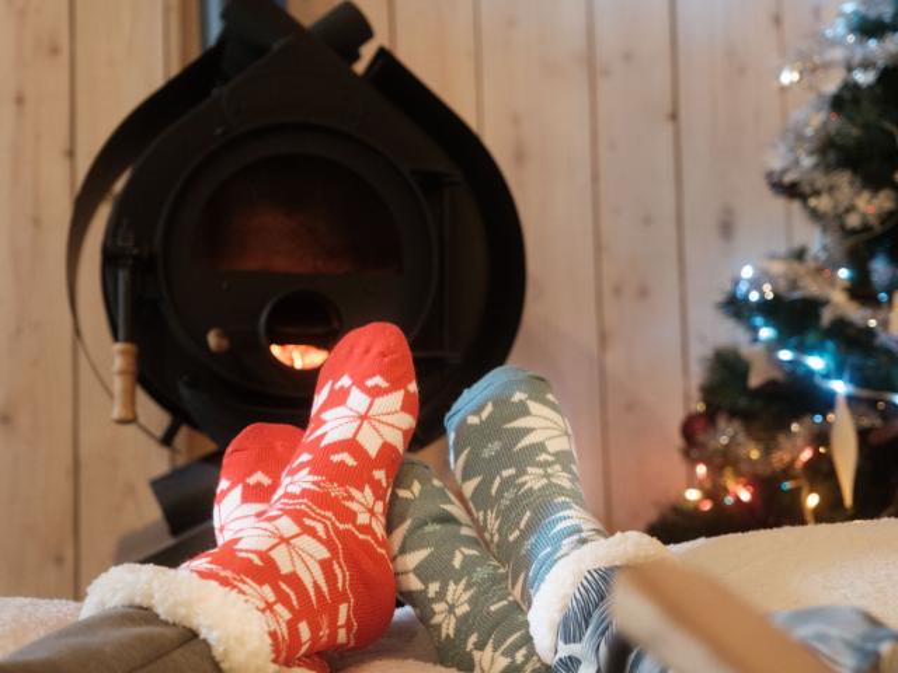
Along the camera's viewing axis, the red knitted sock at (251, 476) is 59.1 inches out.
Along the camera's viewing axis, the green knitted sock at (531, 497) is 56.1 inches out.
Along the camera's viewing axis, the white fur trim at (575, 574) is 48.2 inches out.
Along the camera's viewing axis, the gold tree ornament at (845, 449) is 77.7 inches out.
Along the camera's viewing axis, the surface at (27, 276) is 84.8 inches out.
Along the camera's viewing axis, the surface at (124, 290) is 74.2 inches out.
